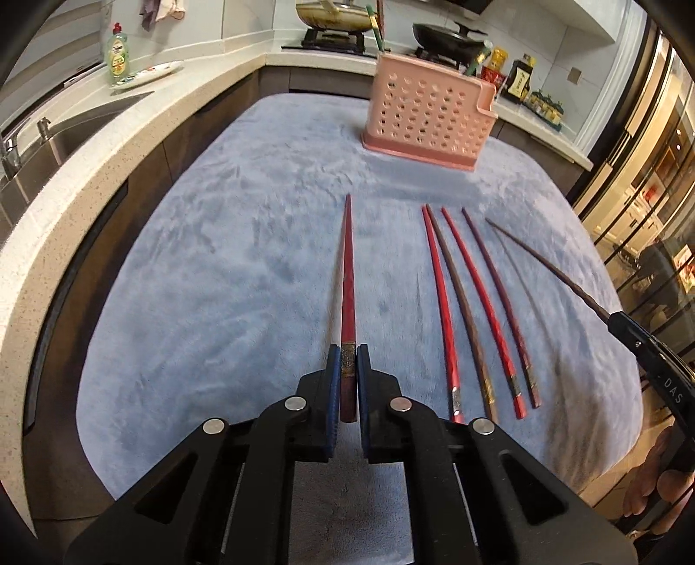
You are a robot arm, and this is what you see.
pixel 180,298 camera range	18 centimetres
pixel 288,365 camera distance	17 centimetres
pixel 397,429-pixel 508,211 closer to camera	pixel 397,429
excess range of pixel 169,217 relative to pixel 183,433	10 centimetres
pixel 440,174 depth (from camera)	34 centimetres
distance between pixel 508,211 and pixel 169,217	42 centimetres
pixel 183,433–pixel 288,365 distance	9 centimetres
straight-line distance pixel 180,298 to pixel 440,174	35 centimetres
